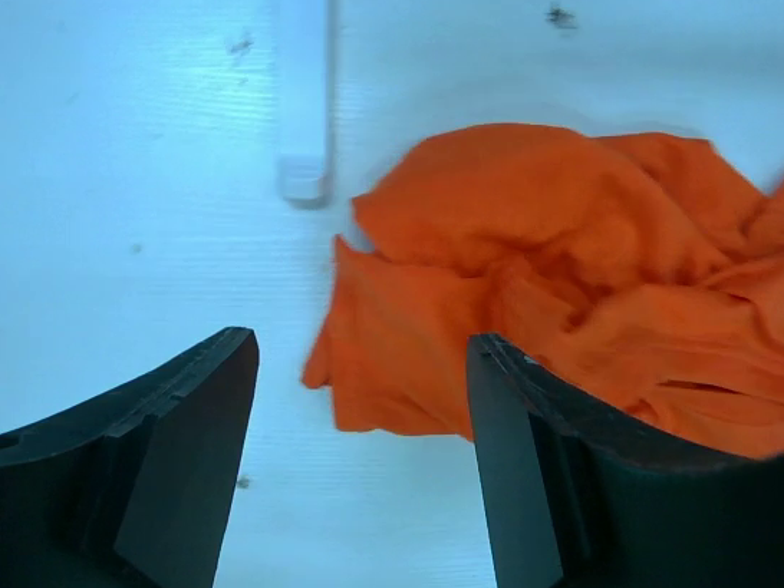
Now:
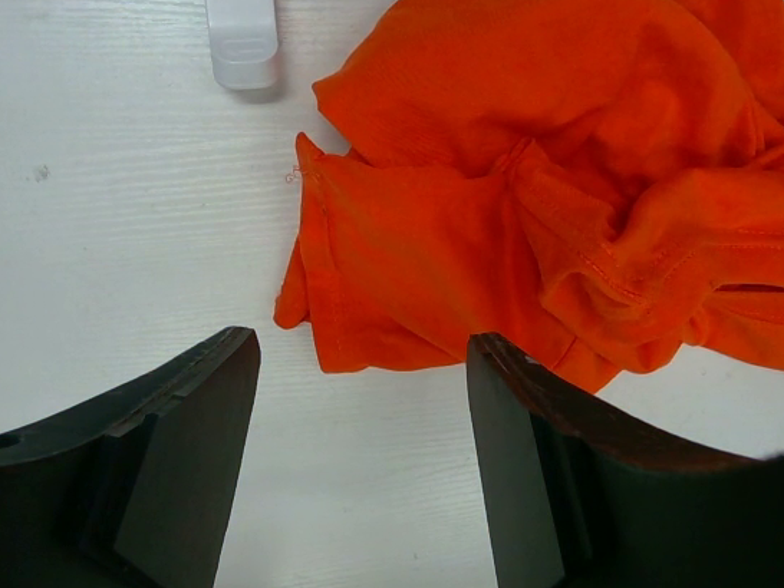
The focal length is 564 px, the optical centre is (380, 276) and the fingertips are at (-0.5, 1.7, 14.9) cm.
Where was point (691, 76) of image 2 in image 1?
[644, 213]
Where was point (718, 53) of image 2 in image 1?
[663, 198]
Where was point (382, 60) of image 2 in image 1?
[403, 187]
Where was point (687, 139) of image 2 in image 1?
[644, 261]
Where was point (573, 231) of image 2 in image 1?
[541, 324]
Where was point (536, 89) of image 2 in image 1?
[519, 215]
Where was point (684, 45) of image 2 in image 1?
[635, 190]
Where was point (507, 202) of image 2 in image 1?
[493, 299]
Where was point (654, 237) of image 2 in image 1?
[609, 334]
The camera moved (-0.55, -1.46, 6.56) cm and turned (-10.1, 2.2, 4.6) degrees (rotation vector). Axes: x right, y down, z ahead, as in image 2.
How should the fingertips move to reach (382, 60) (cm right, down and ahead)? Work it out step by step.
Match in image 1: (403, 187)
Lens distortion: small, but there's too little parallax to triangulate reliably
Depth ~ 21.6 cm
Right of the camera = (x - centre x) * depth / focal length = (382 - 380) * 21.6 / 564 = 0.1 cm
Down from the camera = (y - centre y) * depth / focal length = (60 - 276) * 21.6 / 564 = -8.3 cm
Offset = (right, down, depth) - fingertips = (0.1, -8.3, 21.6) - (-0.5, 1.7, 14.9) = (0.6, -10.0, 6.7) cm
Between the fingers? no
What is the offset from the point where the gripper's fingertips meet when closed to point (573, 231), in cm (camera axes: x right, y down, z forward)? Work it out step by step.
Match in image 1: (541, 324)
Lens distortion: small
Without the rotation = (541, 324) rotated by (10.1, -2.2, -4.6) degrees = (517, 212)
Disparity in x = 517 - 573 = -56 px
Pixels from centre = 517 - 380 = 137 px
Depth = (focal length * move right - pixels from centre * move ahead) / disparity = (564 * (-0.55) - 137 * 6.56) / (-56) = (-310.2 - 898.72) / (-56) = -1208.92 / (-56) = 21.6 cm
Right of the camera = (x - centre x) * depth / focal length = (573 - 380) * 21.6 / 564 = 7.4 cm
Down from the camera = (y - centre y) * depth / focal length = (231 - 276) * 21.6 / 564 = -1.7 cm
Offset = (right, down, depth) - fingertips = (7.4, -1.7, 21.6) - (-0.5, 1.7, 14.9) = (7.9, -3.4, 6.7) cm
Between the fingers? no
